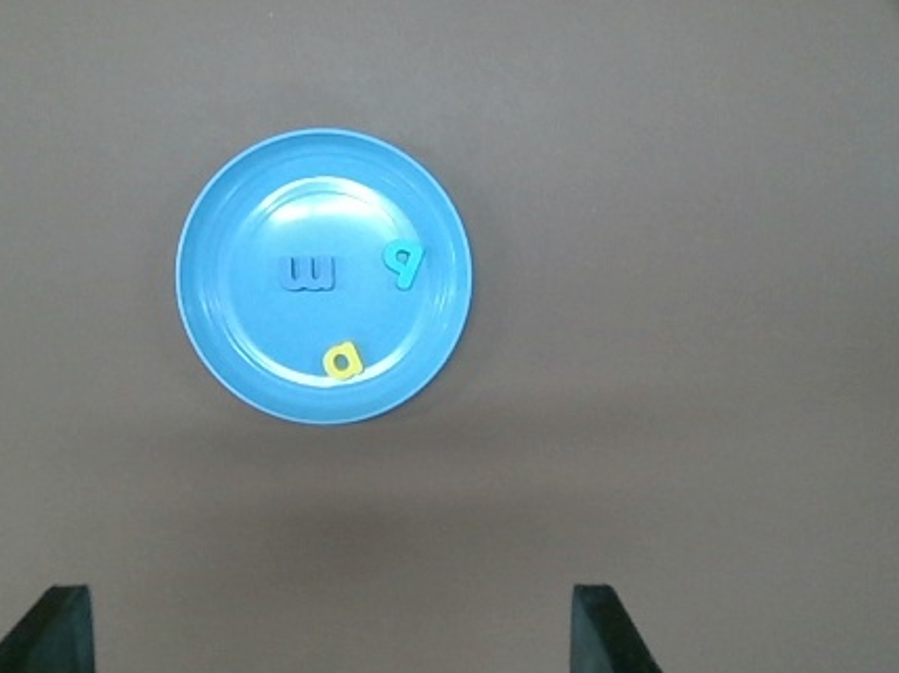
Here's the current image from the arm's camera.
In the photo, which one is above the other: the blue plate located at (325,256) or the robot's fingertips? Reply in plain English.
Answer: In the photo, the blue plate located at (325,256) is above the robot's fingertips.
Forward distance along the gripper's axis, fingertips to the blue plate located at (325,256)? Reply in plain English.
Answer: Roughly 40.0 centimetres ahead of the tips.
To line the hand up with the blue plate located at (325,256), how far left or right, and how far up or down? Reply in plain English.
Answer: 3.1 centimetres to the left and 5.5 centimetres up, roughly.
